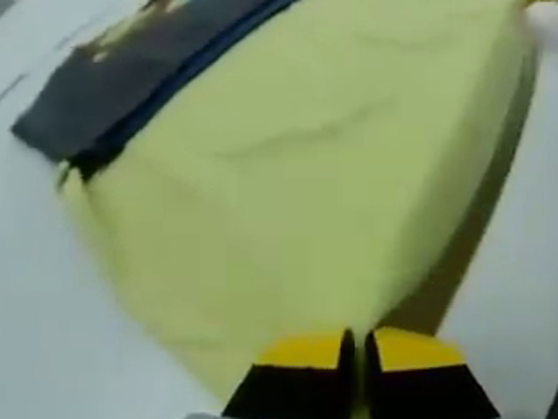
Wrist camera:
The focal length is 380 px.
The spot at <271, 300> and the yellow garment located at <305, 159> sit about 8.4 centimetres from each other.
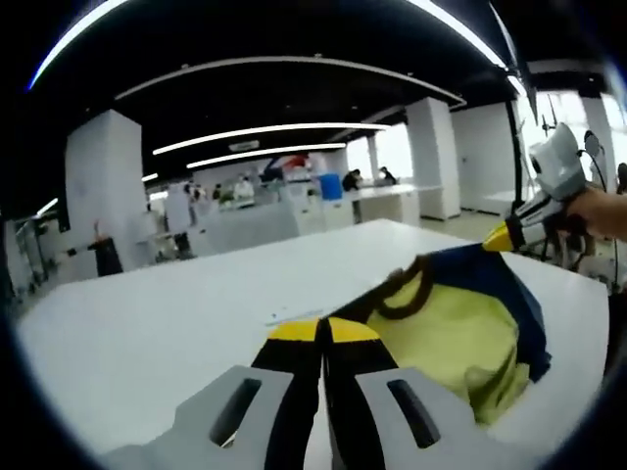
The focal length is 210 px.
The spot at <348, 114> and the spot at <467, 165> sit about 303.0 centimetres from each other.
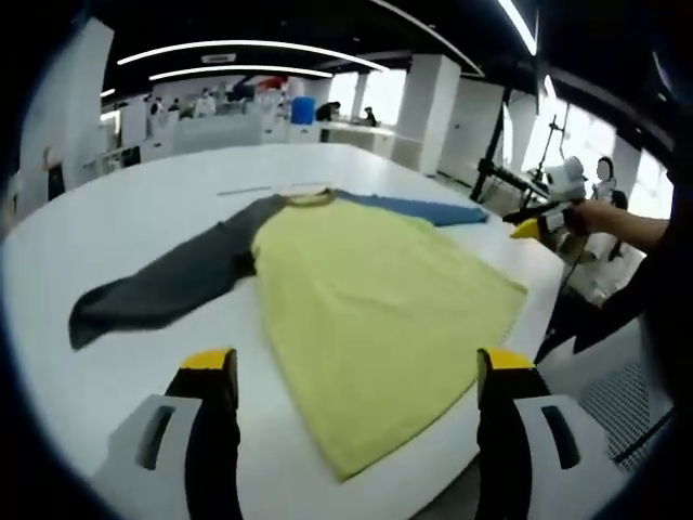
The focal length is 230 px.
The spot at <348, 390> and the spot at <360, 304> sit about 9.7 centimetres from each other.
